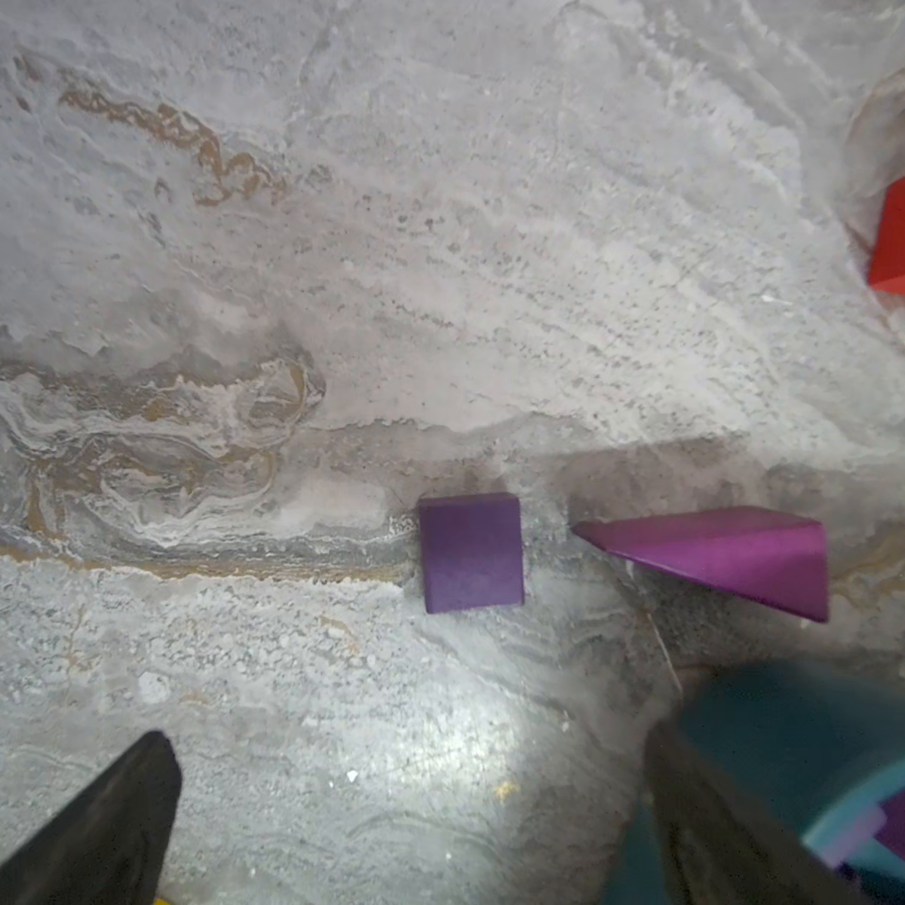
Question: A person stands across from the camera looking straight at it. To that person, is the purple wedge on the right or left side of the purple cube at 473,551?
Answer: left

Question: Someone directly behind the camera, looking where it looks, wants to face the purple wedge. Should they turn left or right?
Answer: right

